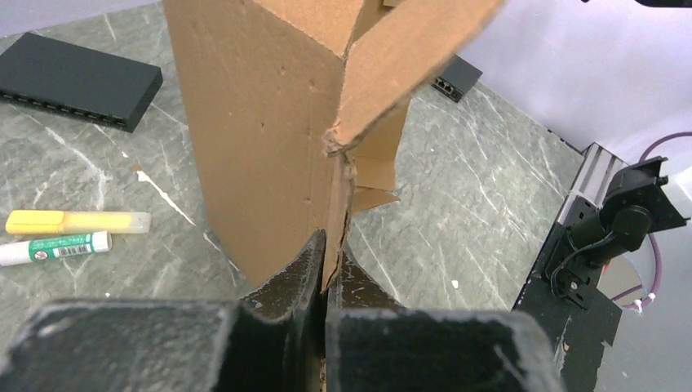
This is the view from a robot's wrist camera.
- If the gripper moved sideways into the yellow marker at (27, 220), which side of the gripper, right or left, would lead into the contact, as the camera sees it? Return JSON.
- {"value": "left"}
- Would turning the camera left reduce the error in centring the white glue stick at (32, 251)? Return JSON.
- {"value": "yes"}
- Would the yellow marker at (27, 220) be in the half of this photo touching the neighbouring image if the neighbour went on the right? Return JSON.
- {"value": "no"}
- Which direction, left or right, would a camera pan that heads away from the white glue stick at (32, 251)? Return JSON.
- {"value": "right"}
